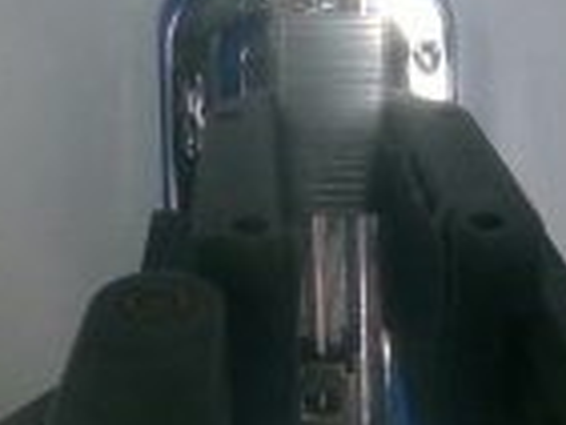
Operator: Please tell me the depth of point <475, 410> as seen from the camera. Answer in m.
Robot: 0.082 m.
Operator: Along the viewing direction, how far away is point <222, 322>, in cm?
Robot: I'd estimate 7.0 cm.
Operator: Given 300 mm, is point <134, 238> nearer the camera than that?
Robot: yes
